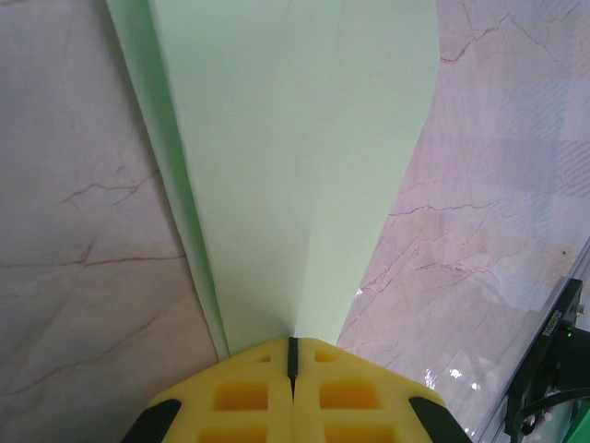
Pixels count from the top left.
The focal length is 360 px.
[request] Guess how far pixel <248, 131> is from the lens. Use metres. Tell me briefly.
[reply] I'd estimate 0.075 m.
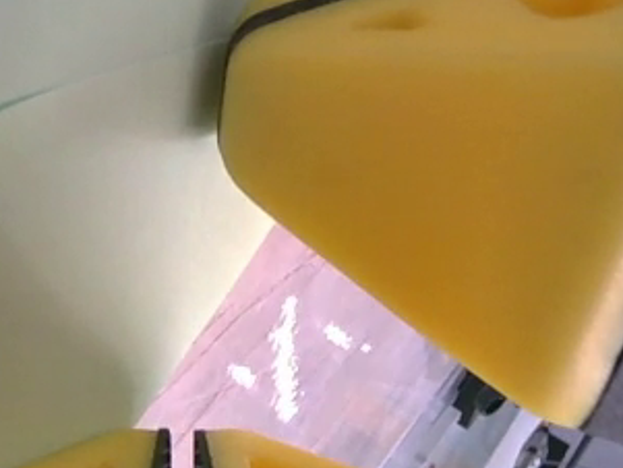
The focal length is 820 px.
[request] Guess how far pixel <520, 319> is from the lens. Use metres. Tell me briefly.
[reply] I'd estimate 0.069 m.
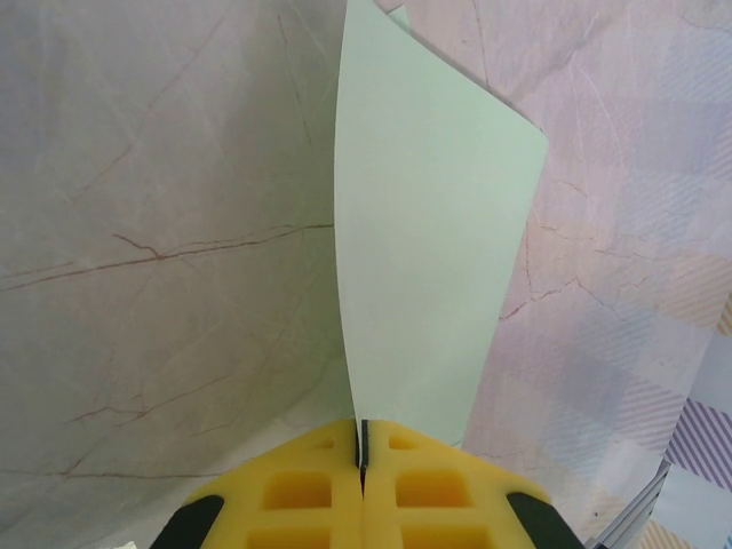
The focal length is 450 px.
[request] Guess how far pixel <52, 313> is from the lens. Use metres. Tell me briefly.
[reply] I'd estimate 0.066 m.
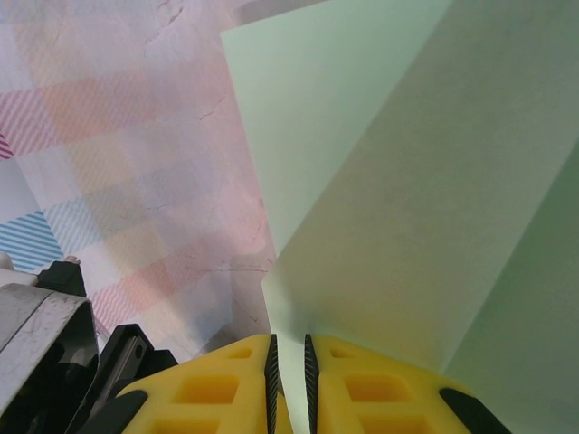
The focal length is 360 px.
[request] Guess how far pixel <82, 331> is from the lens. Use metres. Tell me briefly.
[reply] I'd estimate 0.105 m.
